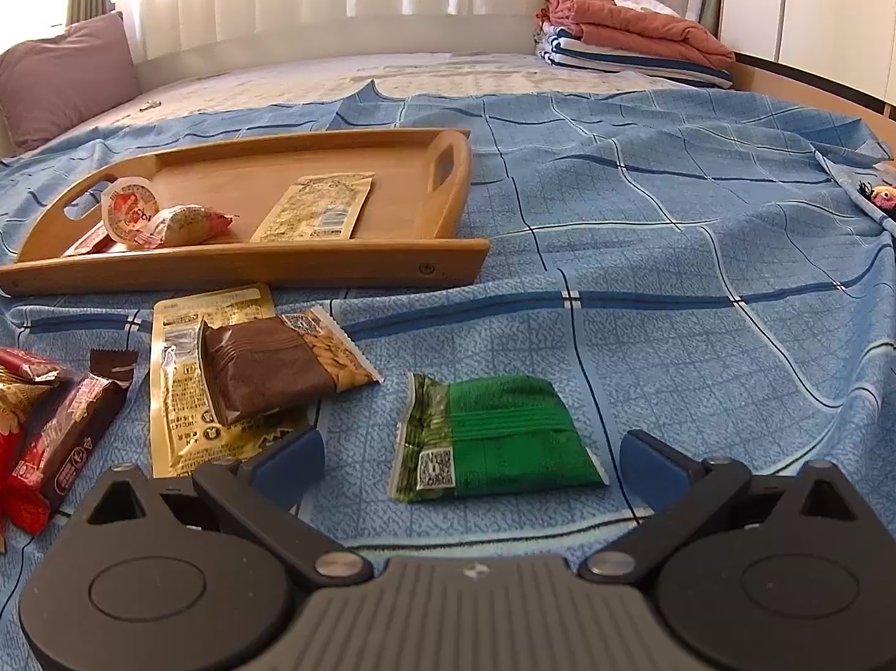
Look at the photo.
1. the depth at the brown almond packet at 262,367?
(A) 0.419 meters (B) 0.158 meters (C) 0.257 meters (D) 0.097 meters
B
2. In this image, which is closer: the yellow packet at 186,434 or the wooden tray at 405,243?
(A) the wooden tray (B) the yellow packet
B
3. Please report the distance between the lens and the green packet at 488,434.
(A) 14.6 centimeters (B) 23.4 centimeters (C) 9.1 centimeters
A
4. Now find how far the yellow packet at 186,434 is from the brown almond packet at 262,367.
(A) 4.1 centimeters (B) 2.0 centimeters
A
